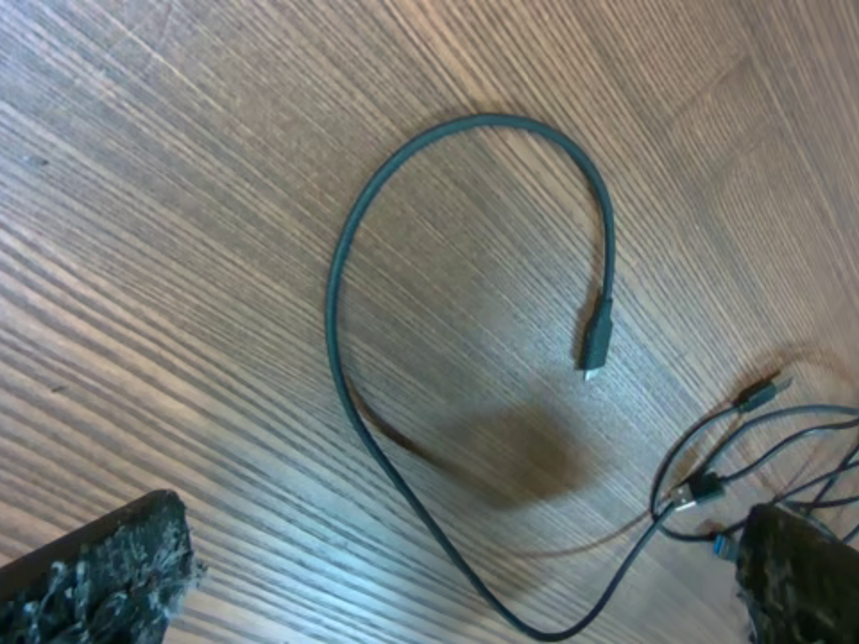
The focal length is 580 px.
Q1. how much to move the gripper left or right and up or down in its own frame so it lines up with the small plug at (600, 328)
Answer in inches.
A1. 2.2 in right; 1.6 in down.

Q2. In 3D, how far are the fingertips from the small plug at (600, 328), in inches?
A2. Approximately 6.7 in.

